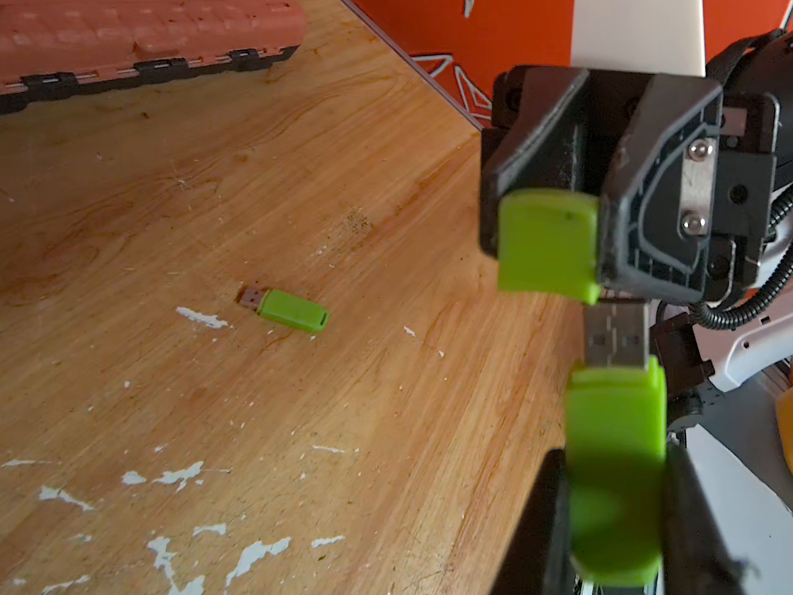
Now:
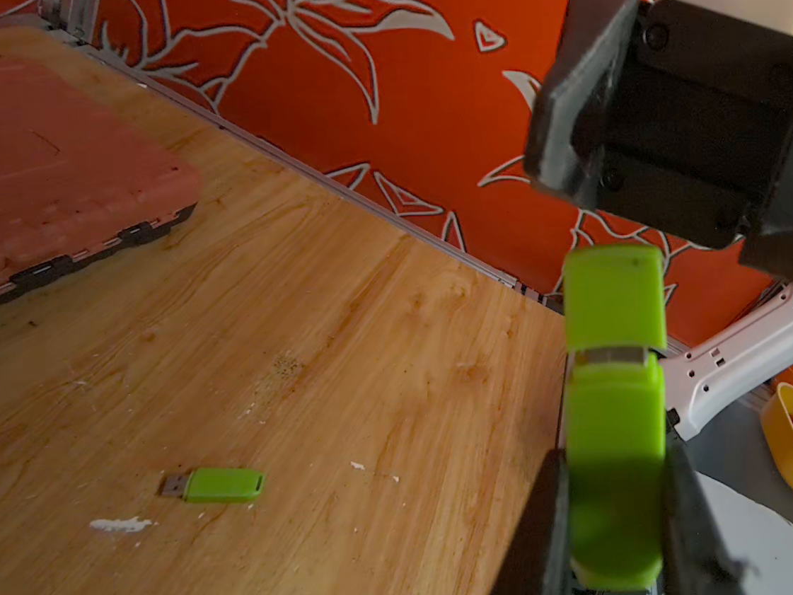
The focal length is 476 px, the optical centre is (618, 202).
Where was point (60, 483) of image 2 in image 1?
[156, 264]
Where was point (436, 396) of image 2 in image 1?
[485, 291]
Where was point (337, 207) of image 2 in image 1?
[419, 89]
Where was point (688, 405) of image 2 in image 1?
[725, 359]
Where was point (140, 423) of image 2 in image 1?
[227, 233]
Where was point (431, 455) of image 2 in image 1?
[475, 343]
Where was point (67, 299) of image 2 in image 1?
[177, 102]
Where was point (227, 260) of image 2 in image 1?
[317, 108]
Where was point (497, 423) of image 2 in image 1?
[536, 333]
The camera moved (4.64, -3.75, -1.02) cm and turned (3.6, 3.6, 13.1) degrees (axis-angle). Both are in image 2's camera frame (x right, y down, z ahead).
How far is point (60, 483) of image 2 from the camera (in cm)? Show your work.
In image 1: (156, 264)
Lens distortion: small, but non-square pixels can throw off triangulation
Depth: about 29.8 cm
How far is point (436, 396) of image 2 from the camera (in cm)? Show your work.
In image 1: (485, 291)
Lens distortion: small, but non-square pixels can throw off triangulation
Depth: about 49.4 cm
